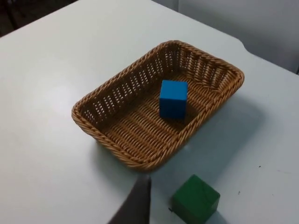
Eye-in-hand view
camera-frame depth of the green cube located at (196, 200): 15.7 inches
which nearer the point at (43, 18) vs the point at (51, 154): the point at (51, 154)
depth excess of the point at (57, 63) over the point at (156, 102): 4.4 inches
